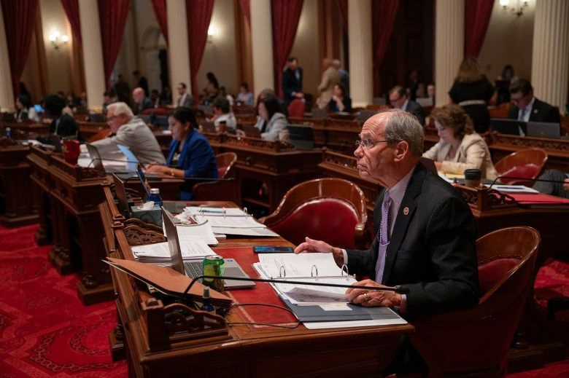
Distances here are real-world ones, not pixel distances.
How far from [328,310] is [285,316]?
120 mm

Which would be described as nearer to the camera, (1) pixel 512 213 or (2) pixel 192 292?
(2) pixel 192 292

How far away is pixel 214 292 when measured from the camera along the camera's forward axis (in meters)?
1.58

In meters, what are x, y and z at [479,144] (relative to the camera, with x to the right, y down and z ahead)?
(1.28, -0.29, 3.85)

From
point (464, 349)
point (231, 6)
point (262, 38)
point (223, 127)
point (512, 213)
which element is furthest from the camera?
point (231, 6)

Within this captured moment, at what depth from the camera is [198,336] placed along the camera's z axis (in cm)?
142

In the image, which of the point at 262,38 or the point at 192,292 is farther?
the point at 262,38

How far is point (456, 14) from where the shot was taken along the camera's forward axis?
820cm

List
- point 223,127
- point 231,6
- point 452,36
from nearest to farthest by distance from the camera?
point 223,127 → point 452,36 → point 231,6

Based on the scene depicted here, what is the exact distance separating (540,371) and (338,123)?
17.3 ft

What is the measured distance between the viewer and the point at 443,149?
416cm

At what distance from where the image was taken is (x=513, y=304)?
1863 mm

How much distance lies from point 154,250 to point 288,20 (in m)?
10.0

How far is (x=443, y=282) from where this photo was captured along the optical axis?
1.76 meters

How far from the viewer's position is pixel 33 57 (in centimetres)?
1641

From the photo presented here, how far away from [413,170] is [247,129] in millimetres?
4294

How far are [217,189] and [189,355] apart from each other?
3.20 meters

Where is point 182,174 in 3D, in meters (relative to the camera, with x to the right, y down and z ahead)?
(-0.77, -0.11, 4.43)

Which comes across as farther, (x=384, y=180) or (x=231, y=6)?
(x=231, y=6)

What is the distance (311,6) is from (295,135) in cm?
942

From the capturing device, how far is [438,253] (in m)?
1.79

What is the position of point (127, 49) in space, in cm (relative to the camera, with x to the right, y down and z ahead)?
(-496, -439, 1852)

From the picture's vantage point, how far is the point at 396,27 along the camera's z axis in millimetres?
13891
